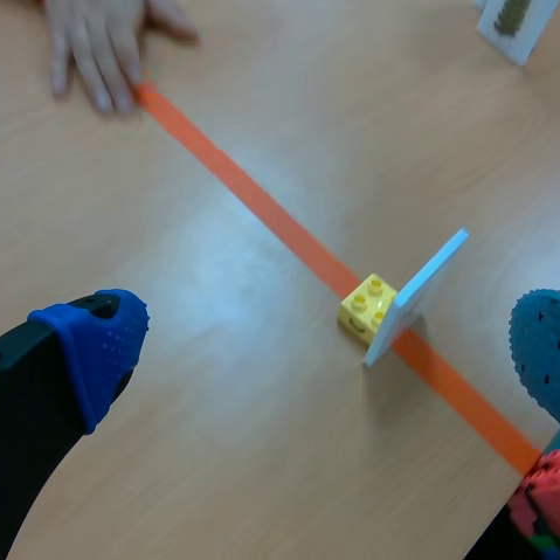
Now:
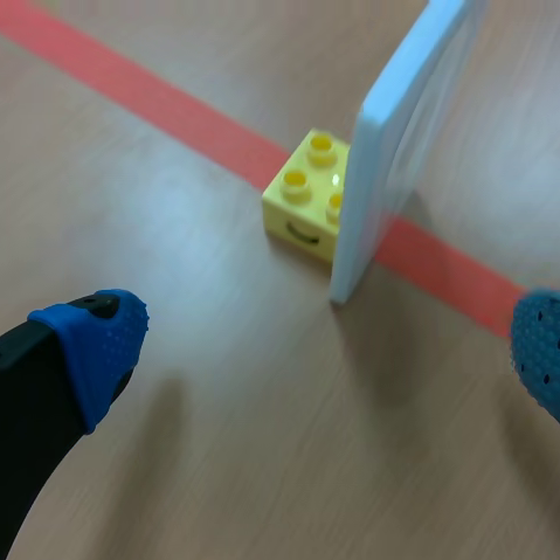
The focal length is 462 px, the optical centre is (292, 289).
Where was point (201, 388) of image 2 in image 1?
[289, 393]
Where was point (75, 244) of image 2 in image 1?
[236, 303]
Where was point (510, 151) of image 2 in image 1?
[480, 304]
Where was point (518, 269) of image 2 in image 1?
[468, 371]
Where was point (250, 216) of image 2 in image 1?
[330, 309]
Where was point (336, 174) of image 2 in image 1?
[380, 301]
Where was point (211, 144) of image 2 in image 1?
[315, 264]
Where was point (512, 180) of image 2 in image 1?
[477, 321]
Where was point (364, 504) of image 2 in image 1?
[359, 471]
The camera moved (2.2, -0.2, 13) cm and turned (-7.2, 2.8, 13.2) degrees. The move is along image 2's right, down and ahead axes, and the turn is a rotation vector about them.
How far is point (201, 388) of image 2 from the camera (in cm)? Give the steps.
Same point in image 1: (289, 393)
Lens distortion: small
Without the rotation = (289, 393) rotated by (7.2, -2.8, -13.2) degrees = (284, 334)
Disparity in x = 284 - 201 = 83 px
Pixels from centre = 284 - 292 = -8 px
Depth = (focal length * move right - pixels from centre * move ahead) / disparity = (462 * 2.2 - (-8) * 13) / 83 = (1016.4 - (-104)) / 83 = 1120.4 / 83 = 13.5 cm
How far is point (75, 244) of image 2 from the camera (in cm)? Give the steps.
Same point in image 1: (236, 303)
Lens distortion: small
Without the rotation = (236, 303) rotated by (7.2, -2.8, -13.2) degrees = (211, 260)
Disparity in x = 211 - 75 = 136 px
Pixels from centre = 211 - 292 = -81 px
Depth = (focal length * move right - pixels from centre * move ahead) / disparity = (462 * 2.2 - (-81) * 13) / 136 = (1016.4 - (-1053)) / 136 = 2069.4 / 136 = 15.2 cm
